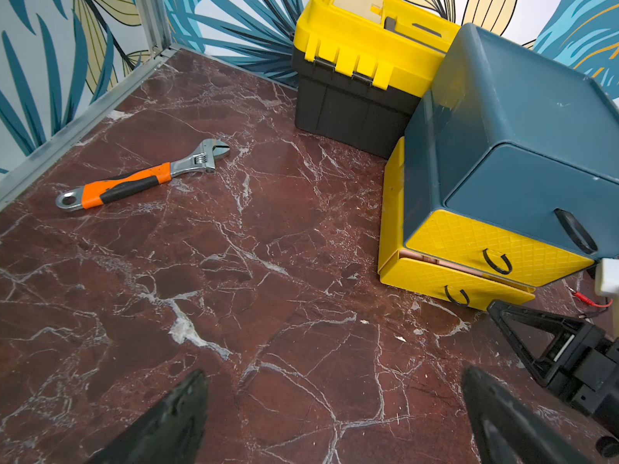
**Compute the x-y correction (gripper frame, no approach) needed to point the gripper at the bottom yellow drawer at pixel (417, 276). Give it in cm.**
10.2 cm right; 10.4 cm down

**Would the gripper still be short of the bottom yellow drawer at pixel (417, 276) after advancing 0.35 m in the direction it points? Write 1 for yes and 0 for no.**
0

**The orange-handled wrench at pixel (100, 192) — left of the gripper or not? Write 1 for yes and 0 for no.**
1

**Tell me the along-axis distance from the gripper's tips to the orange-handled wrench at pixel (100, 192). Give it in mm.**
228 mm

